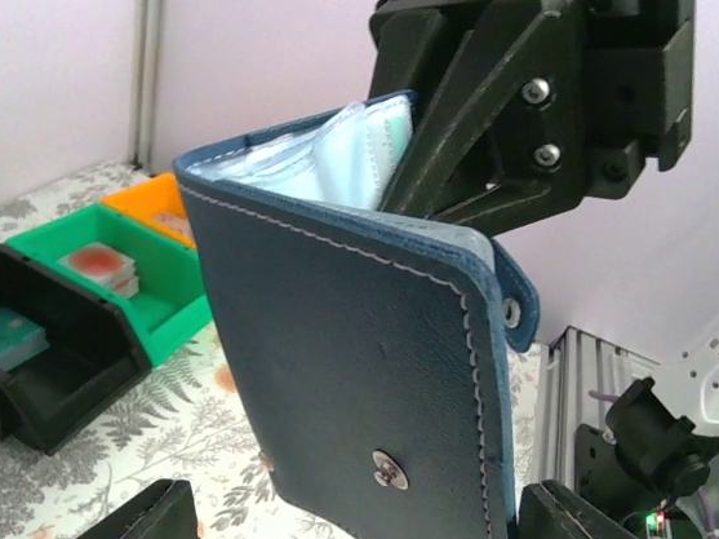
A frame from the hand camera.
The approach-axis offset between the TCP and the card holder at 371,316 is 0.4 inches.
